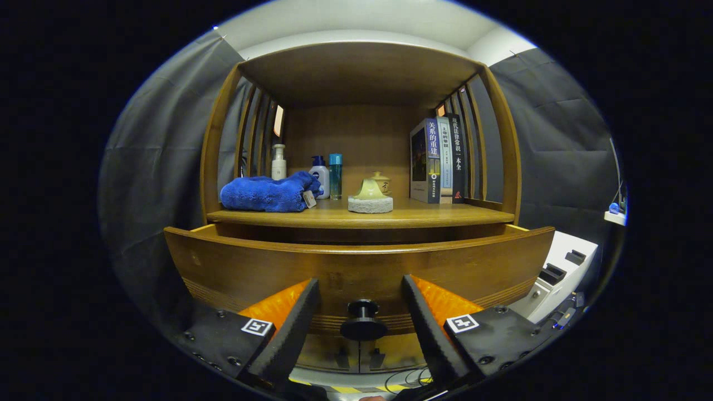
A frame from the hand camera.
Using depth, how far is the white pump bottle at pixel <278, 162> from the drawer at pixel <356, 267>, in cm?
47 centimetres or so.
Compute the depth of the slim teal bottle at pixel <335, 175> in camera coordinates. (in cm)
That's 51 centimetres.
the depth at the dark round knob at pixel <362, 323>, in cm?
Close to 10 centimetres.
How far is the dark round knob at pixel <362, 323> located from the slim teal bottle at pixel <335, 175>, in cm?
Around 46 centimetres, point to point.
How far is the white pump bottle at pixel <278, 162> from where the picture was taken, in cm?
Looks like 49 centimetres.
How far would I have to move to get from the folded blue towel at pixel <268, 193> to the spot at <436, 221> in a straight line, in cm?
Somewhere around 27 centimetres.
